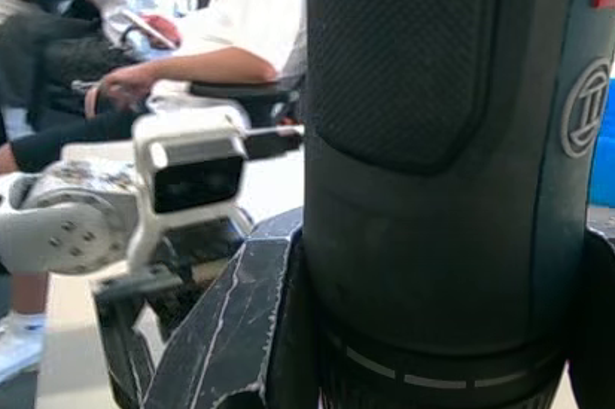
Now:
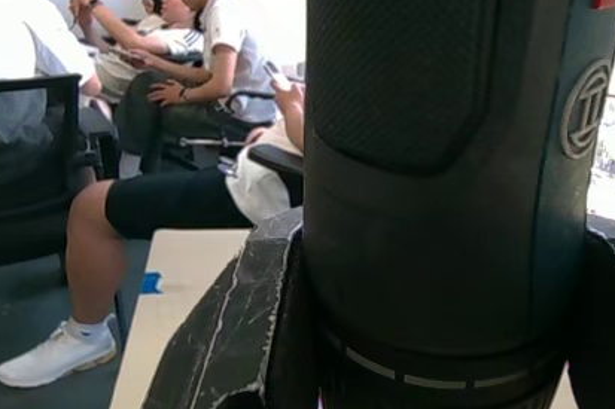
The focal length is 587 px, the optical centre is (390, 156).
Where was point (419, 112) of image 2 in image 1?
on the gripper
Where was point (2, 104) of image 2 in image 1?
out of view
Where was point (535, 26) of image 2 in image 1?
on the gripper
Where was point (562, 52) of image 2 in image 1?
on the gripper
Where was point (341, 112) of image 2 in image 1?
on the gripper
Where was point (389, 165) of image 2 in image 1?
on the gripper
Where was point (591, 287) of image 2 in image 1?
on the gripper
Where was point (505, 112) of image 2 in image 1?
on the gripper
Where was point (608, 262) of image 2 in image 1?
on the gripper
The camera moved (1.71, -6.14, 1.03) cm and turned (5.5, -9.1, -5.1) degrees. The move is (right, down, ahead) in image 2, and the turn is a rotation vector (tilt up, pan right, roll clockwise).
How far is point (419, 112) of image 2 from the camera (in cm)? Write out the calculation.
In image 1: it moves with the camera, so can't triangulate
Depth ~ 6.0 cm
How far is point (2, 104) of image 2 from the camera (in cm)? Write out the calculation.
In image 1: out of view, so can't triangulate
Depth ~ 117.3 cm
